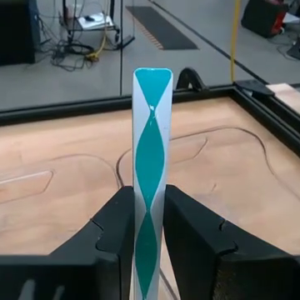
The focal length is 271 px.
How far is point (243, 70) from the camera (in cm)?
282.6
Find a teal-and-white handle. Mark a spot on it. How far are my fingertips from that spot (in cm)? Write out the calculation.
Where the fingertips would meet: pixel (145, 199), depth: about 11.0 cm
Teal-and-white handle: pixel (152, 125), depth: about 9.1 cm
Ahead = object depth - fingertip depth = 9.1 - 11.0 = -1.9 cm
Right of the fingertips: about 0.1 cm
Down from the fingertips: about -2.8 cm
Distance = sqrt(ahead^2 + right^2 + down^2) = sqrt((-1.9)^2 + 0.1^2 + (-2.8)^2) = 3.4 cm
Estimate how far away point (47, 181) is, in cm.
34.7
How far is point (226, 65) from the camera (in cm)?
286.2
